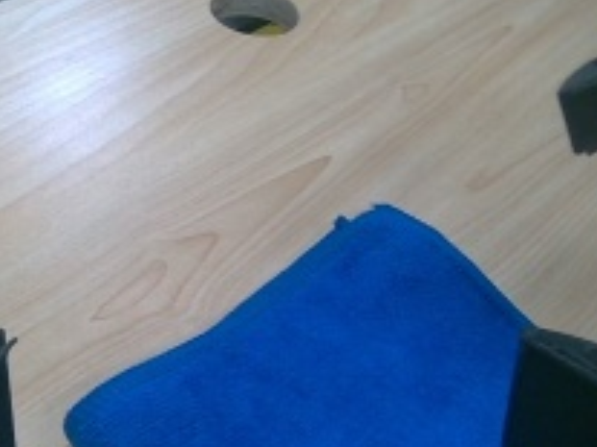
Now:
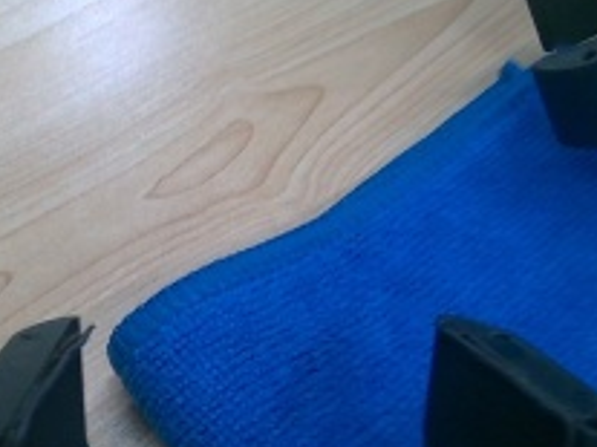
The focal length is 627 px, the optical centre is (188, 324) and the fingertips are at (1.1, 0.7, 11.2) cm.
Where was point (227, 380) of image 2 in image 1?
[136, 444]
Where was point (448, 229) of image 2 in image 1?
[297, 335]
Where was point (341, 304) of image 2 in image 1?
[217, 390]
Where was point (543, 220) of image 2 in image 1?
[364, 326]
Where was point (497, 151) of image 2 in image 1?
[331, 277]
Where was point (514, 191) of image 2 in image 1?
[344, 306]
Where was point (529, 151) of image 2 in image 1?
[352, 279]
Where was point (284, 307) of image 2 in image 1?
[176, 394]
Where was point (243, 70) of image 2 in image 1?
[161, 223]
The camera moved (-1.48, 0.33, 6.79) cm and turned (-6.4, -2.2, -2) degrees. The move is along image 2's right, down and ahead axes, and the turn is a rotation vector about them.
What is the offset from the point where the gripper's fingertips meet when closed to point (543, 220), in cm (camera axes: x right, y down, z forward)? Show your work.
Match in image 1: (364, 326)
Lens distortion: small
Corrected for the turn = (364, 326) rotated by (6.4, 2.2, 2) degrees = (392, 262)
Shift in x = 392 - 543 = -151 px
Pixels from centre = 392 - 188 = 204 px
Depth = (focal length · move right - pixels from centre · move ahead) / shift = (627 · (-1.48) - 204 · 6.79) / (-151) = (-927.96 - 1385.16) / (-151) = -2313.12 / (-151) = 15.3 cm
Right of the camera = (x - centre x) · depth / focal length = (543 - 188) · 15.3 / 627 = 8.7 cm
Down from the camera = (y - centre y) · depth / focal length = (220 - 324) · 15.3 / 627 = -2.5 cm
Offset = (right, down, depth) - fingertips = (8.7, -2.5, 15.3) - (1.1, 0.7, 11.2) = (7.6, -3.2, 4.1) cm
Would the fingertips close on that exact spot? no
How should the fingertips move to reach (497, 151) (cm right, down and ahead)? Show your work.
Match in image 1: (331, 277)
Lens distortion: small
Corrected for the turn = (331, 277) rotated by (6.4, 2.2, 2) degrees = (362, 210)
Shift in x = 362 - 497 = -135 px
Pixels from centre = 362 - 188 = 174 px
Depth = (focal length · move right - pixels from centre · move ahead) / shift = (627 · (-1.48) - 174 · 6.79) / (-135) = (-927.96 - 1181.46) / (-135) = -2109.42 / (-135) = 15.6 cm
Right of the camera = (x - centre x) · depth / focal length = (497 - 188) · 15.6 / 627 = 7.7 cm
Down from the camera = (y - centre y) · depth / focal length = (151 - 324) · 15.6 / 627 = -4.3 cm
Offset = (right, down, depth) - fingertips = (7.7, -4.3, 15.6) - (1.1, 0.7, 11.2) = (6.6, -5.0, 4.4) cm
Would the fingertips close on that exact spot? no
